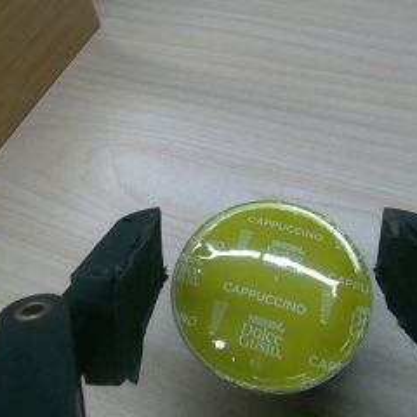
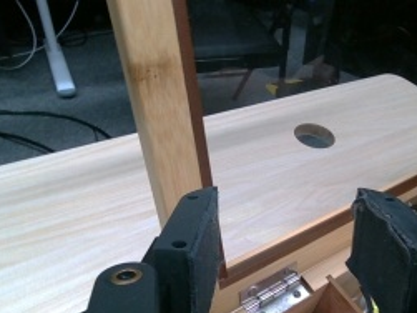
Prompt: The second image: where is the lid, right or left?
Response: Right.

